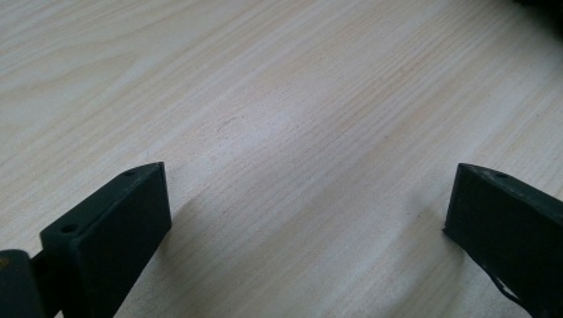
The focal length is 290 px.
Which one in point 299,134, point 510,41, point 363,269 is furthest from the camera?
point 510,41

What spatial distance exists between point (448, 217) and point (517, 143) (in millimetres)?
47

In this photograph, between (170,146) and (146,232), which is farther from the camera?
(170,146)

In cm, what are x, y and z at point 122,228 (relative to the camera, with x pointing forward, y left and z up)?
(6.5, 3.6, -1.6)

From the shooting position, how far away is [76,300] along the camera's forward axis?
0.056 metres

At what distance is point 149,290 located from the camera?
9.1 cm

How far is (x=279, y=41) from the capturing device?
5.38 inches

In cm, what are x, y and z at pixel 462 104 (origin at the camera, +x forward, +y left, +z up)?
(12.1, -7.6, 2.3)

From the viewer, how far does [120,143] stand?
0.371ft

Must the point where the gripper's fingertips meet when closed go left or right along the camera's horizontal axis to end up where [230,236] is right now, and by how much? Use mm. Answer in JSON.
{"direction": "left", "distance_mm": 27}

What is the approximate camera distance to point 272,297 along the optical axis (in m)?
0.090

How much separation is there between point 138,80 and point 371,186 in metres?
0.108

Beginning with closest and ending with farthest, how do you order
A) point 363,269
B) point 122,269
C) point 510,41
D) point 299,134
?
point 122,269 → point 363,269 → point 299,134 → point 510,41

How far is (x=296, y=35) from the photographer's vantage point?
0.455 feet

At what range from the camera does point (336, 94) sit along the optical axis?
0.123m

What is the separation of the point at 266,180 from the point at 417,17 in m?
0.115

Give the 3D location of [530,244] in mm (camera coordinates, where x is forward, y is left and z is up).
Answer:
(64, -56, -19)

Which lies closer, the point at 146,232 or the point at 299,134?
the point at 146,232

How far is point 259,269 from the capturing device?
93 millimetres

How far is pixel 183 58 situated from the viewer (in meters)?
0.132

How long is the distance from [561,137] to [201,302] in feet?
0.483

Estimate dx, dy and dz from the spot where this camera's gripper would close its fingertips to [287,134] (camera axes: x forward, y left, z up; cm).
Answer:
(0.1, 0.7, 1.7)

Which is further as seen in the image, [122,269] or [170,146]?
[170,146]

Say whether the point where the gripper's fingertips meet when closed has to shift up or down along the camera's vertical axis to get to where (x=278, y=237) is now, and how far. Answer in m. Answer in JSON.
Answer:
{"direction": "down", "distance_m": 0.019}

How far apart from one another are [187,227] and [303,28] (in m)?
0.106

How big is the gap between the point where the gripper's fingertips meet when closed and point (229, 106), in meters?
0.044
